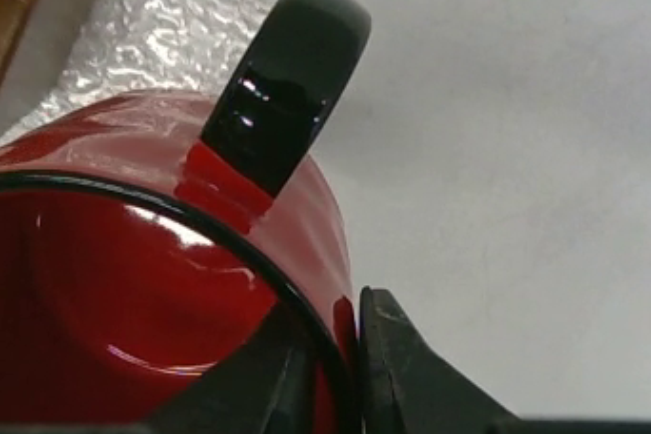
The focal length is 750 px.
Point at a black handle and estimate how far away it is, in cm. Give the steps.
Position in the image: (288, 82)
Opposite edges: (244, 57), (333, 110)
Span in the image = √((333 − 244)² + (110 − 57)²) = 104 px
True span ≈ 1.4 cm
Depth = focal length × true span ÷ span in the image = 750 × 1.4 ÷ 104 = 10.1 cm
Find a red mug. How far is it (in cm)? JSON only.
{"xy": [90, 263], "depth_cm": 18.3}
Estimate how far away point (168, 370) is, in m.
0.195
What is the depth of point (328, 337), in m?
0.112
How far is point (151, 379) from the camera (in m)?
0.192
